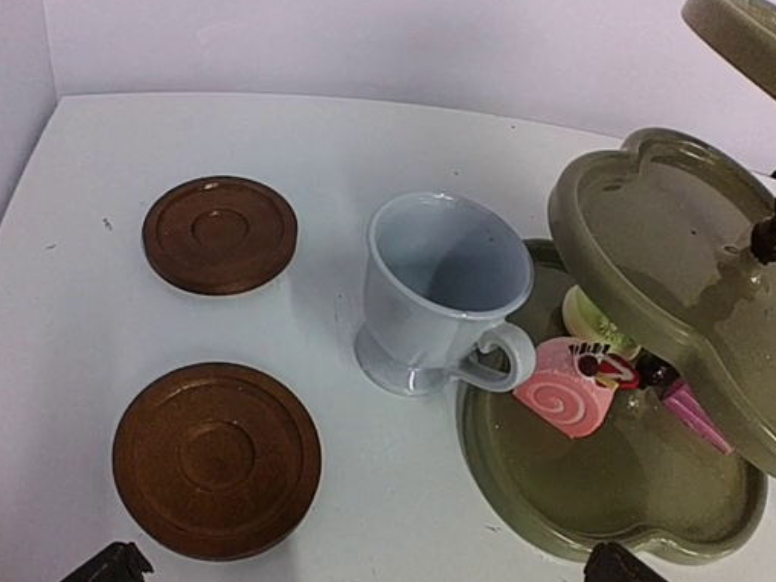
**Question:** From the jaws, how far left or right is the cup at (448, 268)? [centimetres]
**Answer:** right by 4.7 cm

**Question:** How far forward along the tool axis does the cup at (448, 268) sit relative to the gripper's fingertips? [centimetres]
**Answer:** 22.4 cm

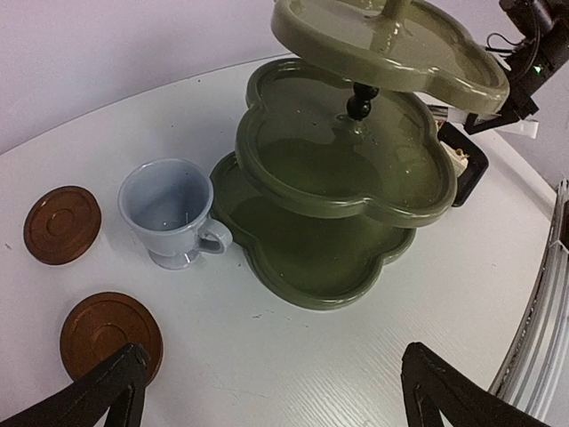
**Question:** From the jaws, how far left or right is the cup at (166, 195)? [centimetres]
**Answer:** left by 11.5 cm

**Question:** How far forward along the tool axis does the cup at (166, 195) sit relative to the gripper's fingertips? [centimetres]
**Answer:** 21.8 cm

